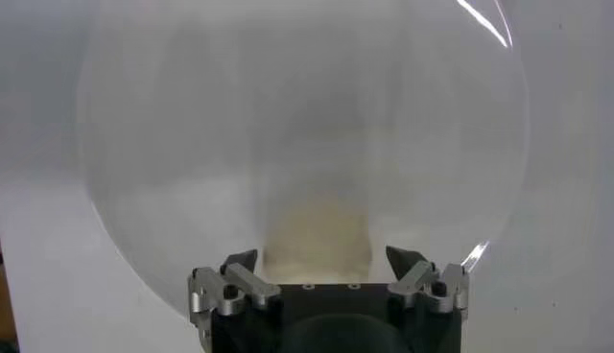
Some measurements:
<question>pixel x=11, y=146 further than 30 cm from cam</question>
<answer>No</answer>
